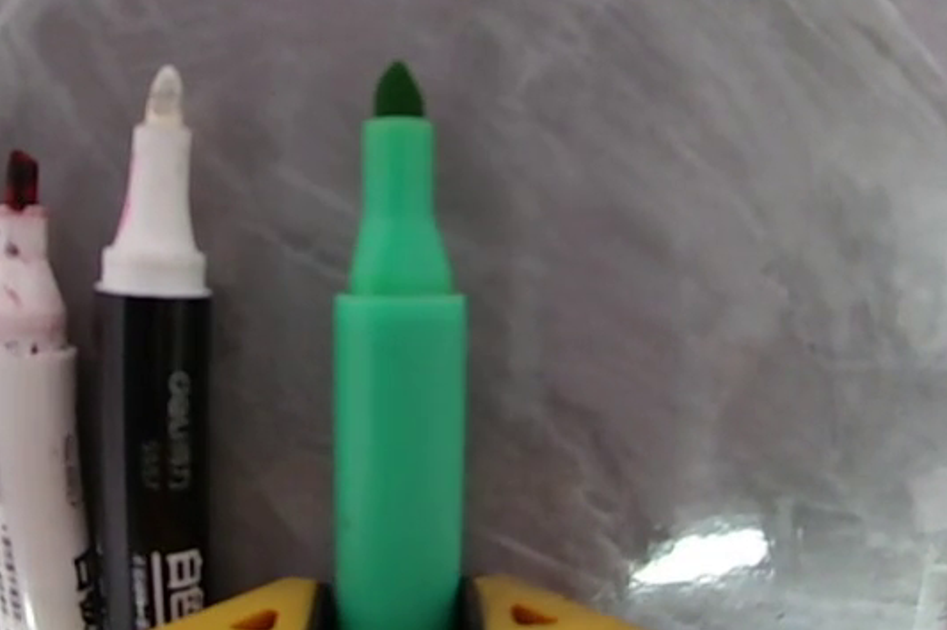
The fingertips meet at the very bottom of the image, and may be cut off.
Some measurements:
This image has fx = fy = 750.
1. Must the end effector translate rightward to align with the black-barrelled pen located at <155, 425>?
No.
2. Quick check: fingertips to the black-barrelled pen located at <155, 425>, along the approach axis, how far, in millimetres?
5 mm.
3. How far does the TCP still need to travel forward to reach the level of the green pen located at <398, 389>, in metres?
0.005 m.
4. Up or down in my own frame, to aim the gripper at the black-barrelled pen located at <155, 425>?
Up.
